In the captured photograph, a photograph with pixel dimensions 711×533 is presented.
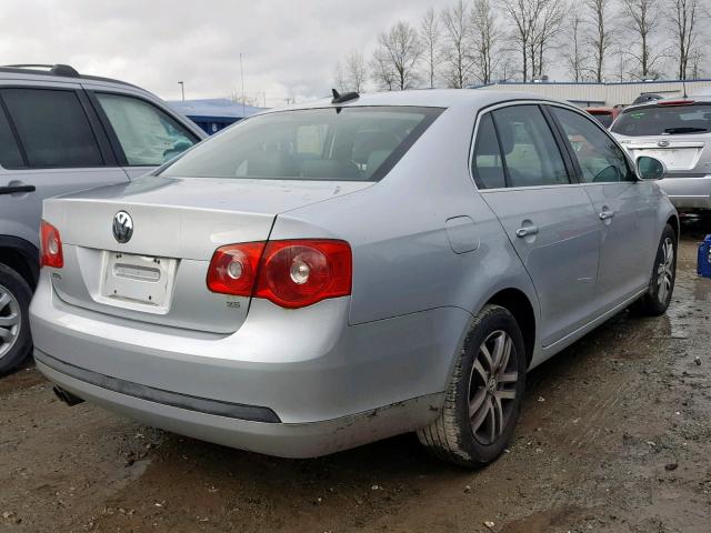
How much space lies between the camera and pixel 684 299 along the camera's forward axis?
5.88m

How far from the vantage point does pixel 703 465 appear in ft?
9.75

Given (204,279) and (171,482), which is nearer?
(204,279)

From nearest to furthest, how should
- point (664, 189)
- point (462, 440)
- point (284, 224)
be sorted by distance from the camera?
point (284, 224), point (462, 440), point (664, 189)

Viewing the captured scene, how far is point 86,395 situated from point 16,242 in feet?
6.08

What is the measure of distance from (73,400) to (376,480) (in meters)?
1.32

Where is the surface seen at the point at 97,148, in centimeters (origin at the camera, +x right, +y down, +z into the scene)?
(-172, -79, 459)

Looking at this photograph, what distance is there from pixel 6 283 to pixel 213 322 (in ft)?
7.86

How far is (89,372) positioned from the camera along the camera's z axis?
2568mm

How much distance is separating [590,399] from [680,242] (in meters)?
5.92

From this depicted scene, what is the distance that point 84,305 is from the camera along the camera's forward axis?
2.66 m

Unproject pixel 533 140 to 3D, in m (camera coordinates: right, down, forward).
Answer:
(0.93, -0.66, 3.61)

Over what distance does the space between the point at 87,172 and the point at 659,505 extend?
372cm

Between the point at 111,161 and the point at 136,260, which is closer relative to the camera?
the point at 136,260

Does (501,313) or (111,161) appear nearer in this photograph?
(501,313)

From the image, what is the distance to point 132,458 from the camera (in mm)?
3131

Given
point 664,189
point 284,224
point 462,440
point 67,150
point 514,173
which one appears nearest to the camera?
point 284,224

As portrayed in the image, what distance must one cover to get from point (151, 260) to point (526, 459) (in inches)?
72.2

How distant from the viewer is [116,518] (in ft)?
8.62

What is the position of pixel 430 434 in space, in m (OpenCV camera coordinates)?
(0.30, 0.66, 2.72)

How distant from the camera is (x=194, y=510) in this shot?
2.68 meters

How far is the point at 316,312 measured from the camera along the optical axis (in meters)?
2.19

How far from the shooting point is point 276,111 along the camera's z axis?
3.67m
